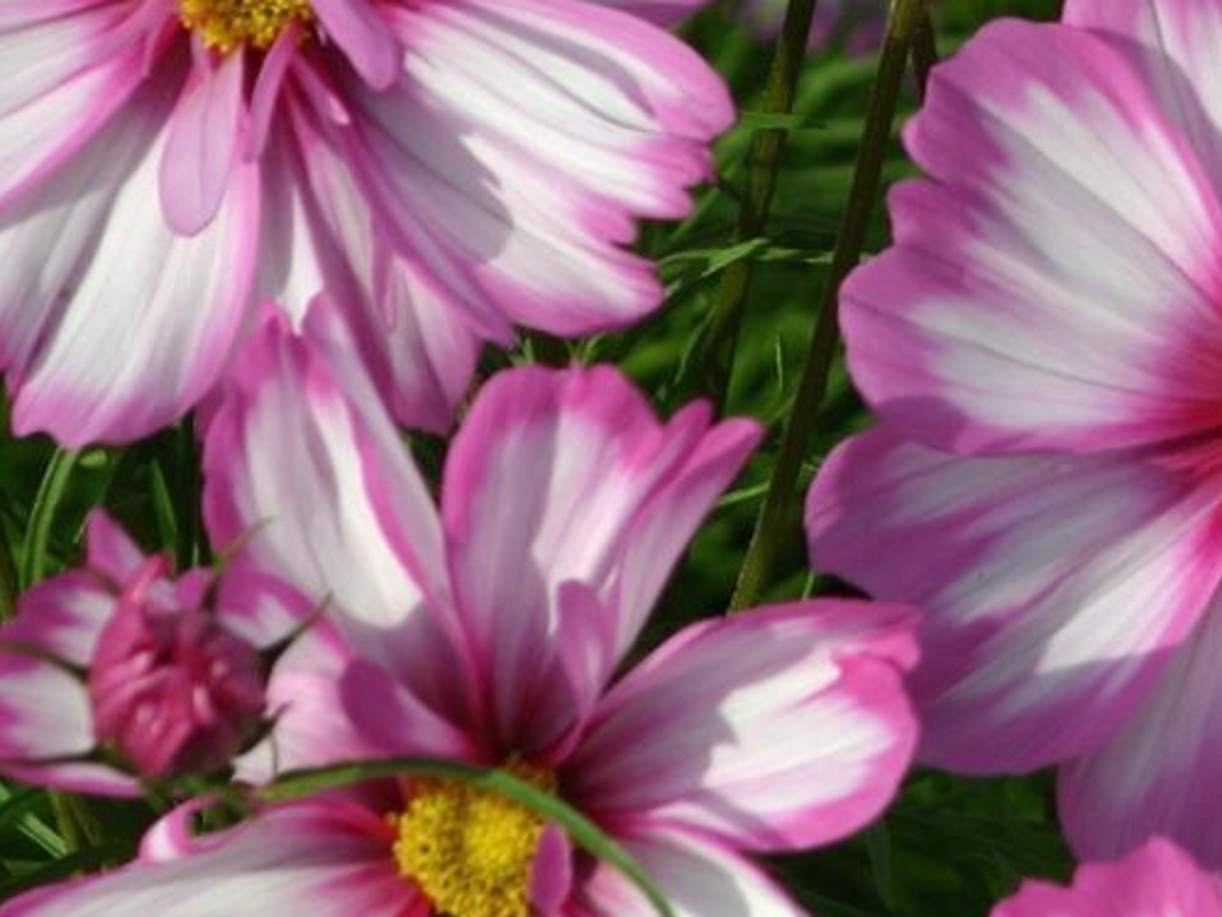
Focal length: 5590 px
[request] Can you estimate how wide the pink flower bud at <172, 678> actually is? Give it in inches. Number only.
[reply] 0.6
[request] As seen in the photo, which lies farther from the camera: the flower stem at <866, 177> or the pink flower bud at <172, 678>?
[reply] flower stem
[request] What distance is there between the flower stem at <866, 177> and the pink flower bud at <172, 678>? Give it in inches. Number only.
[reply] 3.1
